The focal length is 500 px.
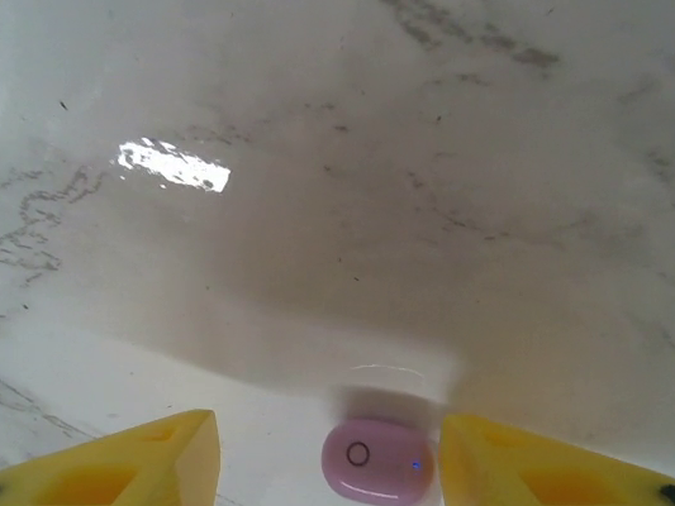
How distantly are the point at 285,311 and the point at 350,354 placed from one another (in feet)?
0.048

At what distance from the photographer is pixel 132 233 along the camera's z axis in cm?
8.9

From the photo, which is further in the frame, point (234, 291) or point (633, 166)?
point (234, 291)

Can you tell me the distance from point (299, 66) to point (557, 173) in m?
0.039

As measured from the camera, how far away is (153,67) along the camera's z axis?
7.2cm

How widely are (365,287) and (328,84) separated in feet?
0.112

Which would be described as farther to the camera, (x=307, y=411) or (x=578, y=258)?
(x=307, y=411)

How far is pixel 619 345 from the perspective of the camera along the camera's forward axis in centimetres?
8.2

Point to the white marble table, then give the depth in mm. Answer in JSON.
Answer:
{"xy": [302, 125], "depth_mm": 72}

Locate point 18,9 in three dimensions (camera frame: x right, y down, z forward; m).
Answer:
(-0.047, -0.036, 0.071)

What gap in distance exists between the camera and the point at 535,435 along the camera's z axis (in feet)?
0.262

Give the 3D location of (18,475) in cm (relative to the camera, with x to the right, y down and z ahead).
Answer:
(-4.3, 3.0, 6.7)

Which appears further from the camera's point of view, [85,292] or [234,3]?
[85,292]

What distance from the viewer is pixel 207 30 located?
0.068m

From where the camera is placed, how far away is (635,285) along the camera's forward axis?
76 millimetres

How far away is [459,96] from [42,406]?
0.121 metres

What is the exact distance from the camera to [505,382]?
9.0cm

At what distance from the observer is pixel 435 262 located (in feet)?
0.263
